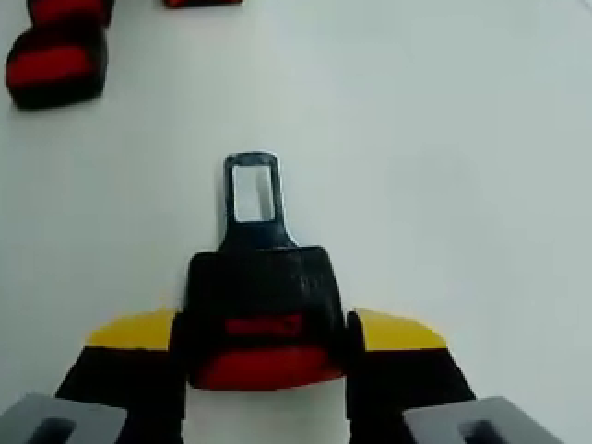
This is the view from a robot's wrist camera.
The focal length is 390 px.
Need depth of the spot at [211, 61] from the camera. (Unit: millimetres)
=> The spot at [211, 61] sits about 193 millimetres away.
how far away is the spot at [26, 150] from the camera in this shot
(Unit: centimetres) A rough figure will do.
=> Around 16 centimetres.
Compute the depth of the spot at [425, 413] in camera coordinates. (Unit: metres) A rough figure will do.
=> About 0.07 metres from the camera.
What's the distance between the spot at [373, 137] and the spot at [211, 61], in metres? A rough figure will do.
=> Looks like 0.09 metres.
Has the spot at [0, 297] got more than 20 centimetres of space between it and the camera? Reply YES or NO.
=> NO
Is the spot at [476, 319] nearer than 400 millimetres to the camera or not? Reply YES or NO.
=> YES
